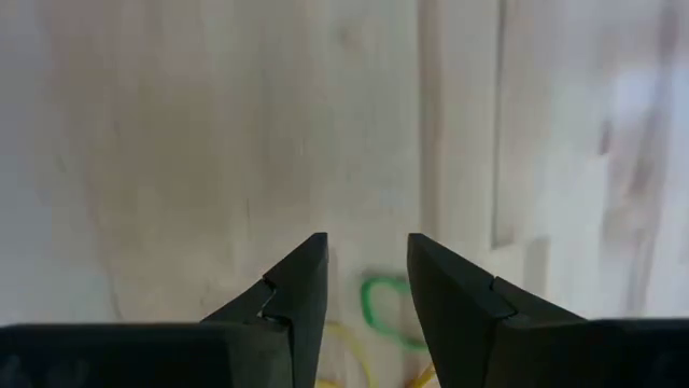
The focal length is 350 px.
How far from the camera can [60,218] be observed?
119 millimetres

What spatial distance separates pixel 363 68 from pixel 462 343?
0.112m

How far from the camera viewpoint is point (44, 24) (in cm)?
10.8

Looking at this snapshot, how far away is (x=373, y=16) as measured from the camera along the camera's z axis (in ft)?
0.470

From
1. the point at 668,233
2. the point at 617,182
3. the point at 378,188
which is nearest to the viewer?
the point at 378,188

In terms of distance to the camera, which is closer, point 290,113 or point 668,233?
point 290,113

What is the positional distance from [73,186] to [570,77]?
232mm

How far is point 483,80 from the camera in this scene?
6.60 inches

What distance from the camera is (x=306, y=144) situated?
0.144 meters

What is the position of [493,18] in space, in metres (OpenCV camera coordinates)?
(0.070, -0.081, 0.163)

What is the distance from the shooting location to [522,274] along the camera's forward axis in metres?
0.202

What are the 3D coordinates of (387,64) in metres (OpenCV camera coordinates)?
(0.018, -0.055, 0.149)

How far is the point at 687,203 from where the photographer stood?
24.5 centimetres

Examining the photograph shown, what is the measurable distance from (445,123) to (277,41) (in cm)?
8.4

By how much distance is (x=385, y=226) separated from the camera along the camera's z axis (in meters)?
0.164

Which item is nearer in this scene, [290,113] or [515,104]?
[290,113]

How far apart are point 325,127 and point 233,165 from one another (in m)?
0.040

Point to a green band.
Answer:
(382, 302)
